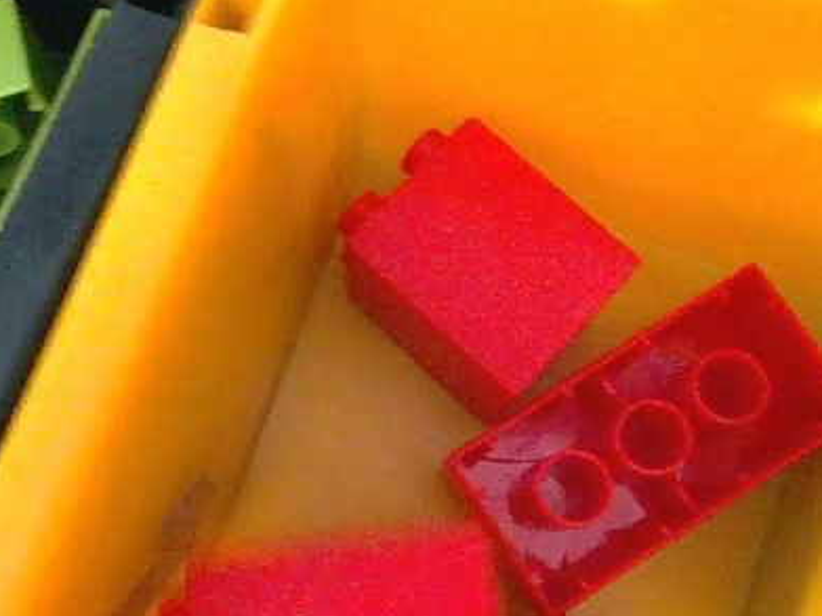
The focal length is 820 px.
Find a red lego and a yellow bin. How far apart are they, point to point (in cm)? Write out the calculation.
Red lego: pixel (478, 265), depth ≈ 13.4 cm
Yellow bin: pixel (747, 87), depth ≈ 11.2 cm
Offset across the image ≈ 3.9 cm
Depth offset = 13.4 − 11.2 = 2.2 cm
Straight-line distance = √(offset across the image² + depth offset²) = √(3.9² + 2.2²) = 4.5 cm
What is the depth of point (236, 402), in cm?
13.4
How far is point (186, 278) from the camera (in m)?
0.093
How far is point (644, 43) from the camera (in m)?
0.110
